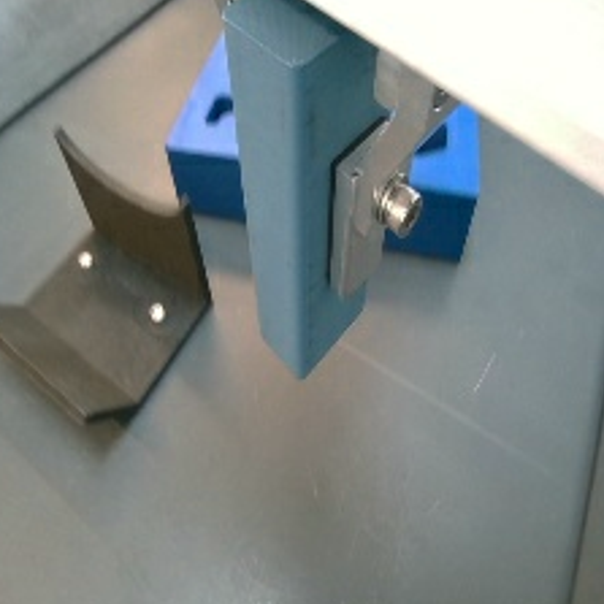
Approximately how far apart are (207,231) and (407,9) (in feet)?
0.949

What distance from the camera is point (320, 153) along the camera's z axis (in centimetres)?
11.1

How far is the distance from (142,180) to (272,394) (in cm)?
20.7

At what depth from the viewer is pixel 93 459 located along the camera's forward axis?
256mm

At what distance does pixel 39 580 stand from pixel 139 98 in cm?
35.1

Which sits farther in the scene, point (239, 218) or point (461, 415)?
point (239, 218)

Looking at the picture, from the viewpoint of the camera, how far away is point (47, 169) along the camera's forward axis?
1.286ft

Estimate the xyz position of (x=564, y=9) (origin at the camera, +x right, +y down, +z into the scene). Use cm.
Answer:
(3.9, -3.2, 6.3)

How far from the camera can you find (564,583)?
0.215 meters

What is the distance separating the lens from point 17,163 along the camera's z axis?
0.399 meters

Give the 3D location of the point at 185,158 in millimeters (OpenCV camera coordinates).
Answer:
(-89, -82, 322)

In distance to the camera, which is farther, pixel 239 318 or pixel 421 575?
pixel 239 318

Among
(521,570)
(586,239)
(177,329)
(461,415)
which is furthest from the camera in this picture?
(586,239)

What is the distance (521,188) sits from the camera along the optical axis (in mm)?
358

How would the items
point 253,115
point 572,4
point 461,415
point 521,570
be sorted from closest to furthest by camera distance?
1. point 572,4
2. point 253,115
3. point 521,570
4. point 461,415

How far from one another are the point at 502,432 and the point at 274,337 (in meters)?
0.166

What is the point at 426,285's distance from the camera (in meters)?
0.312

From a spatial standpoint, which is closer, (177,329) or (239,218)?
(177,329)

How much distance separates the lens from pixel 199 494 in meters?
0.244

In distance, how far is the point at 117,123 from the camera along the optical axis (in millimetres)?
422

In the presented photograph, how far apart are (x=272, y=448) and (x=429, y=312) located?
132mm

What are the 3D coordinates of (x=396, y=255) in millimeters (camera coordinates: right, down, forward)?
(73, -26, 326)

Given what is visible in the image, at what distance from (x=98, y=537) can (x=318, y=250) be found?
0.192 m
